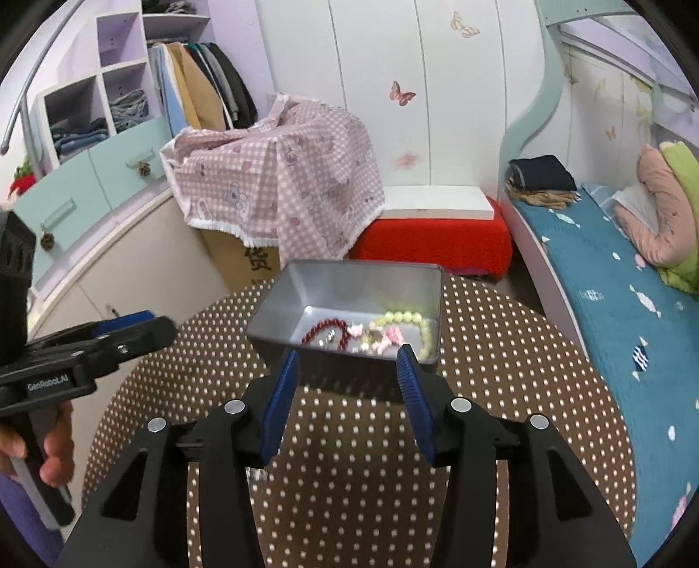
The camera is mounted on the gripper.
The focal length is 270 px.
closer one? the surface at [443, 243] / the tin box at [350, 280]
The tin box at [350, 280]
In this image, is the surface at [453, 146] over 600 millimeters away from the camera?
Yes
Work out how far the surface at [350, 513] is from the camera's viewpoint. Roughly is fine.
~141 millimeters
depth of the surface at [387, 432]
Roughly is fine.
~185 millimeters
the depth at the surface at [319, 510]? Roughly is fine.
~145 millimeters
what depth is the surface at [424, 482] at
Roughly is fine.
~150 millimeters
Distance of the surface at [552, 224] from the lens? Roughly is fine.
~828 millimeters
